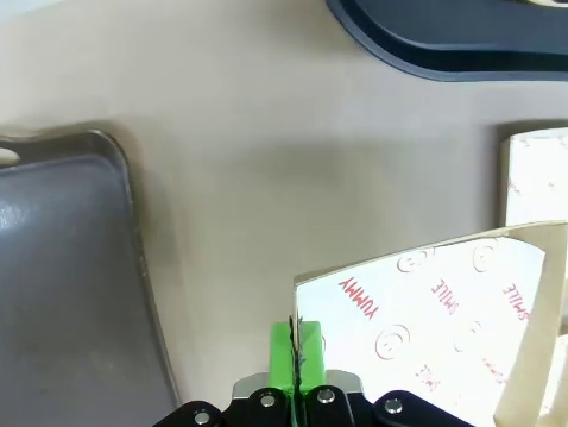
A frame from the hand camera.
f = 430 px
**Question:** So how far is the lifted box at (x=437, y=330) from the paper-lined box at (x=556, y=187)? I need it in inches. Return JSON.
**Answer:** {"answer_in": 9.8}

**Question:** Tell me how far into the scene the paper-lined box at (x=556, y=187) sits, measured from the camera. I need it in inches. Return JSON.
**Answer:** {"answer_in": 12.7}

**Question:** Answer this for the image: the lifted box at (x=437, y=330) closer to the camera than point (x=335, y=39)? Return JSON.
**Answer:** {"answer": true}

